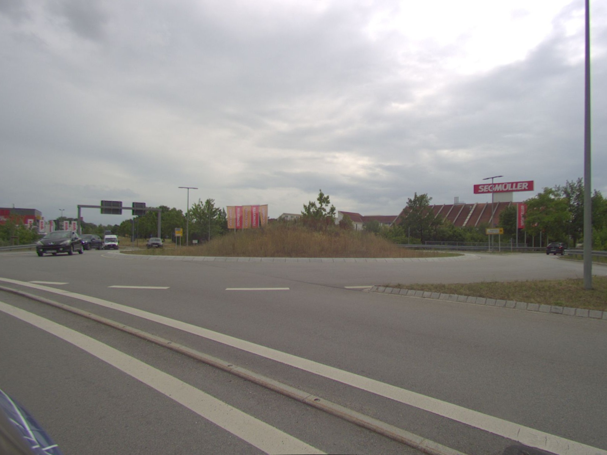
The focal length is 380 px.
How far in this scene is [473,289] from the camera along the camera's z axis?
8.80 m

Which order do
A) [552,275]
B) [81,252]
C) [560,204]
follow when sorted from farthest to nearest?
1. [560,204]
2. [81,252]
3. [552,275]

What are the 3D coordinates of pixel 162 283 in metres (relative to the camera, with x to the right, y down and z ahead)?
(-3.82, 1.48, 10.45)

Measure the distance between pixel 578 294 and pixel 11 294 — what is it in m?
12.5

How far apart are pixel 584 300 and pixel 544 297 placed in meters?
0.69

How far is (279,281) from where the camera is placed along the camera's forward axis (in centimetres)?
1099

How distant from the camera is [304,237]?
2227 cm

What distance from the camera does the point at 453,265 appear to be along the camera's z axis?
1773cm

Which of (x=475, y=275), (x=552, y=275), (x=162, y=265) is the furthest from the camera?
(x=162, y=265)

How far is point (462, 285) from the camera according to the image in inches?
408

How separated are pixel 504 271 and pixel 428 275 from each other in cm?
469

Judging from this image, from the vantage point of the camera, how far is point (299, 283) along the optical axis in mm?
10632

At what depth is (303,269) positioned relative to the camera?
1411cm

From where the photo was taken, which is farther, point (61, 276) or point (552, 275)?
point (552, 275)

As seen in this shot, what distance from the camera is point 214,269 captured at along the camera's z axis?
14123 mm

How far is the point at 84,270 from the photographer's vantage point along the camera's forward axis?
14.0m

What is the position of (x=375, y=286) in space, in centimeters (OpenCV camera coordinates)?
(194, 155, 1010)

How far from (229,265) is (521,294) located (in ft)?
35.5

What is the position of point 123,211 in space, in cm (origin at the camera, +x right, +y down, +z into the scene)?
(-2920, -252, 6275)

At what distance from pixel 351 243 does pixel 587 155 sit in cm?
1556

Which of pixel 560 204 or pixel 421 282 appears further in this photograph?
pixel 560 204

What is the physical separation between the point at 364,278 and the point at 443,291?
350 cm

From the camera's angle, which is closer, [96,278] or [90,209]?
[96,278]
